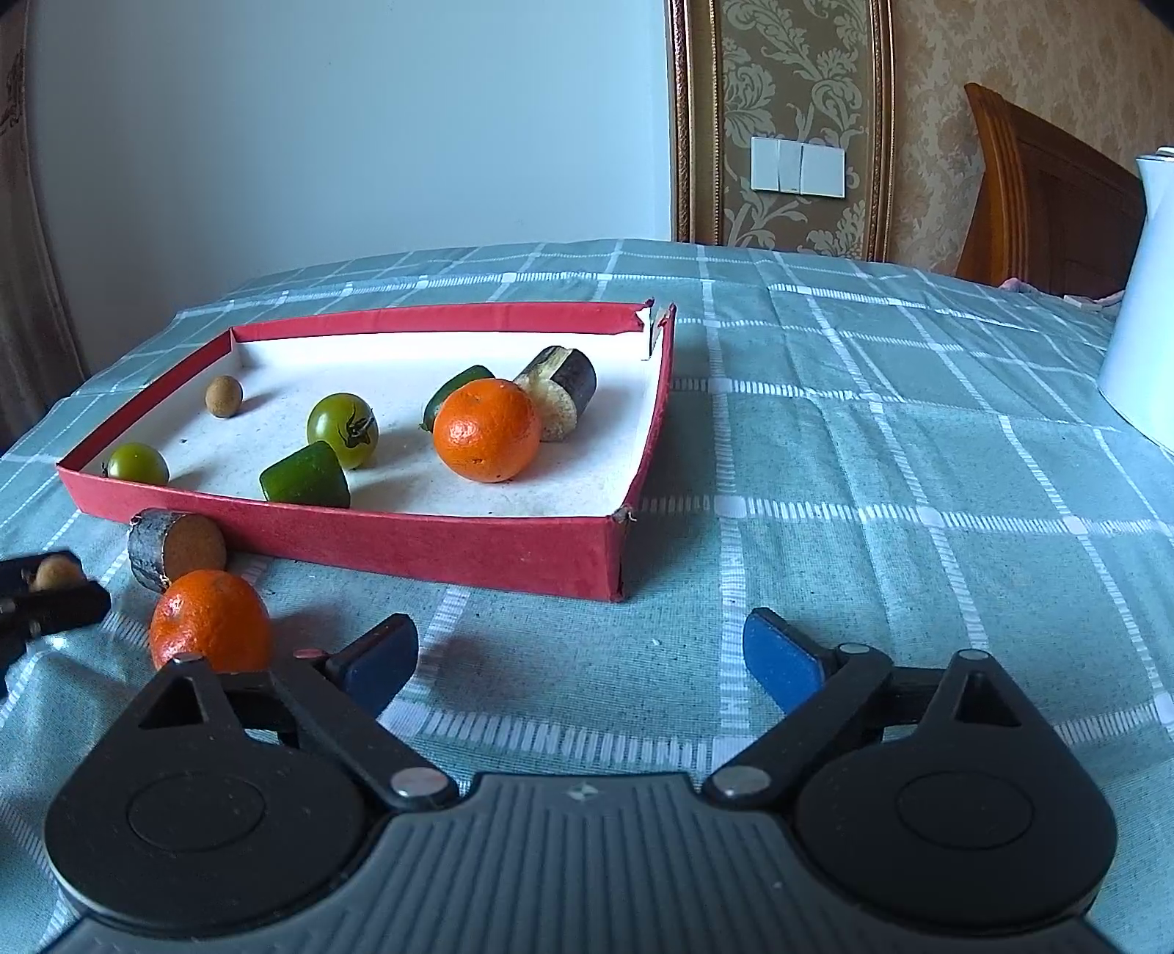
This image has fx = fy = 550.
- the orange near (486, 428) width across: 1.7 inches
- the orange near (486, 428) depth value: 8.1 inches
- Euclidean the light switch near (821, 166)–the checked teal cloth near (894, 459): 29.2 inches
